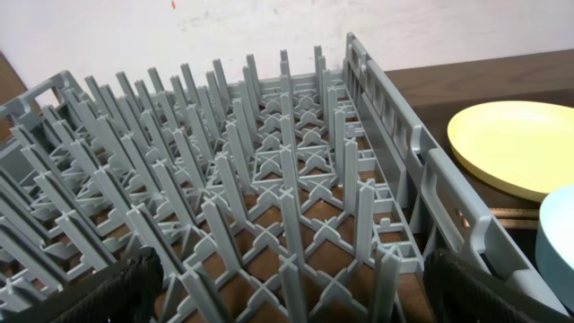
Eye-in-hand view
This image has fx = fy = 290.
### Is the grey dish rack seen at 268,179 less than 40 cm from the gripper's fingertips?
Yes.

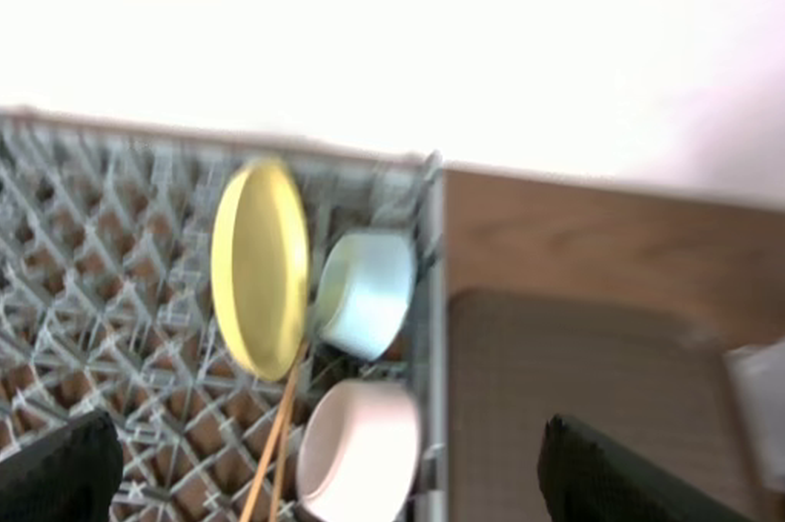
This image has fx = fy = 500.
### Is the yellow plate seen at 261,267 less than 80 cm from the gripper's fingertips?
Yes.

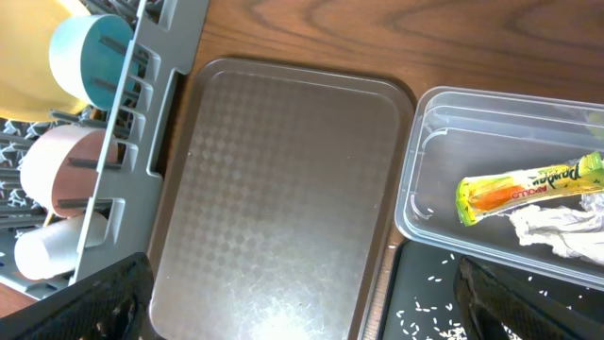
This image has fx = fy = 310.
### Is the snack wrapper seen at 528,182 less than 20 cm from the gripper's fingertips?
No.

